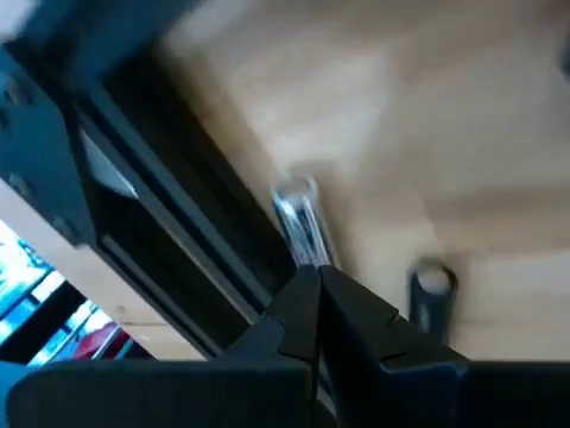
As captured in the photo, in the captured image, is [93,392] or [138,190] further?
[138,190]

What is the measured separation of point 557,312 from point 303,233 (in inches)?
3.07

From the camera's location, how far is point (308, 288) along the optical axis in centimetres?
8.8

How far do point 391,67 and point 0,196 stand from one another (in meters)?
0.22

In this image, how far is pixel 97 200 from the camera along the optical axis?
13.6cm

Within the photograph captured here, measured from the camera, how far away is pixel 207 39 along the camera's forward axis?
9.9cm

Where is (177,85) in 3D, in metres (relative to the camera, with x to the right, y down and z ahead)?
(-0.031, -0.038, 0.112)

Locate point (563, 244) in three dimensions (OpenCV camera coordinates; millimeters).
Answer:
(70, 8, 96)

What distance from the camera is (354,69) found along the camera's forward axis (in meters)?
0.09

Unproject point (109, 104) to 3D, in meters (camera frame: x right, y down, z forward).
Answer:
(-0.046, -0.029, 0.100)

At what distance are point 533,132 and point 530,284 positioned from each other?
49 mm

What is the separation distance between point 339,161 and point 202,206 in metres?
0.04

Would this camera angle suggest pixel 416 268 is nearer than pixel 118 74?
No

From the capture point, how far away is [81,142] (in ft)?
0.38

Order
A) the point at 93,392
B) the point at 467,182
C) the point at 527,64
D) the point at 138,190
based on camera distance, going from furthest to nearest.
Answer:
the point at 138,190 → the point at 467,182 → the point at 527,64 → the point at 93,392

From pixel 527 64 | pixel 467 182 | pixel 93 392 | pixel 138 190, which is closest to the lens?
pixel 93 392

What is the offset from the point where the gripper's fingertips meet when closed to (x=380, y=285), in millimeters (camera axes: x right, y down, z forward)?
(23, 5, 26)

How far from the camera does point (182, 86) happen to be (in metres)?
0.11

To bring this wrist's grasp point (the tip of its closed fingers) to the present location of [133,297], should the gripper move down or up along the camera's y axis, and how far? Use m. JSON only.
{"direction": "down", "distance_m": 0.030}

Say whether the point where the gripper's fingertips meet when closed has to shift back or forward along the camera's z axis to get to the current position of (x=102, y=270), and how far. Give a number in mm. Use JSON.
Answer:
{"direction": "forward", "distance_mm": 112}

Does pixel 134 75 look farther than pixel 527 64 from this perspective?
Yes

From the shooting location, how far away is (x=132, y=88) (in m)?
0.10

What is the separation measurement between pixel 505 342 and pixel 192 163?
0.388 feet

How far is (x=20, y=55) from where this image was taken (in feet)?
0.32

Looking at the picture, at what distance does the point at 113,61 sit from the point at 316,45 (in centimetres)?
4.9

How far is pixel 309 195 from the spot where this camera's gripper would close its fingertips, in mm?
26

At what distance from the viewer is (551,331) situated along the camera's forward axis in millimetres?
116
